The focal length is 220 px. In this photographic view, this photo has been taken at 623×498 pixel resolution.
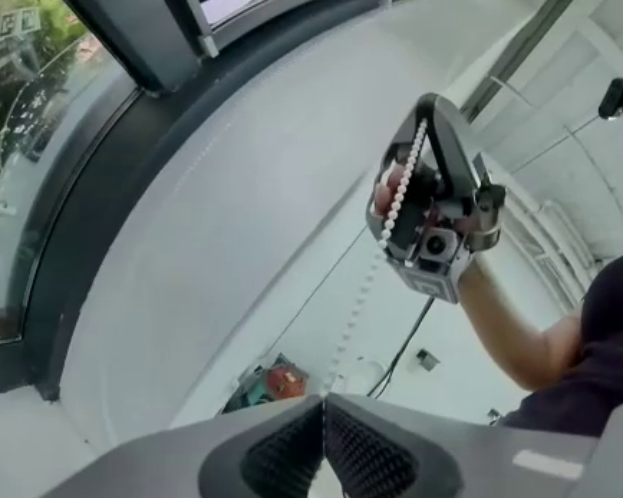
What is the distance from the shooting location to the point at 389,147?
178mm

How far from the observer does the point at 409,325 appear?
1.621 meters

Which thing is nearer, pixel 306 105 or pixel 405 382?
pixel 306 105

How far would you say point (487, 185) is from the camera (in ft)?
0.582

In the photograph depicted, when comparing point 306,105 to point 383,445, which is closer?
point 383,445

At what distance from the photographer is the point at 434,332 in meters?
1.589

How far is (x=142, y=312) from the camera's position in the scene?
260mm

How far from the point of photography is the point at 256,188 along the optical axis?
262mm

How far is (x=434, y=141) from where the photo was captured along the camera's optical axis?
0.146 m

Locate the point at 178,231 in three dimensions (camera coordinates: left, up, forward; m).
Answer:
(0.174, 0.027, 0.267)

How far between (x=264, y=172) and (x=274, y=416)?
0.252m

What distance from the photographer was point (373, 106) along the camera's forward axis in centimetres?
26.8

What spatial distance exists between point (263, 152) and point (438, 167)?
7.86 inches

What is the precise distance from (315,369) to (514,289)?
2.053 m

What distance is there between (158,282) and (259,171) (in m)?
0.197

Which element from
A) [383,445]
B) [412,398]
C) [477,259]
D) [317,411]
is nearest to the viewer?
[383,445]

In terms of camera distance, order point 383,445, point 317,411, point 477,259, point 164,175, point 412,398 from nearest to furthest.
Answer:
point 383,445, point 317,411, point 477,259, point 164,175, point 412,398

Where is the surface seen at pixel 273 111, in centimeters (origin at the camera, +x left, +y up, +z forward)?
(5.1, 18.6, 27.6)

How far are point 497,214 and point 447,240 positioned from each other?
61mm

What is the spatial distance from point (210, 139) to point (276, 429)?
331 mm

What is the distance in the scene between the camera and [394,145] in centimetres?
17.4

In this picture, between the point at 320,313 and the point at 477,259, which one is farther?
the point at 320,313

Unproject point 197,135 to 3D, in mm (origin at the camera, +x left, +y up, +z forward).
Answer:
(159, 164, 282)
